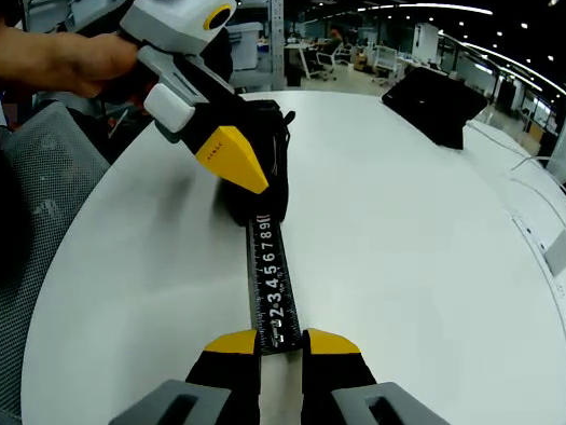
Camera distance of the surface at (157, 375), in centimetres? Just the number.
9.8
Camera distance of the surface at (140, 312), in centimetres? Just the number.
12.9
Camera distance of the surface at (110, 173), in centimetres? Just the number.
26.7
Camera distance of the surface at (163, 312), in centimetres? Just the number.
13.1
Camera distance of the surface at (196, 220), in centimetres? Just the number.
19.5
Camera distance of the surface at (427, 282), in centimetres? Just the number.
14.7
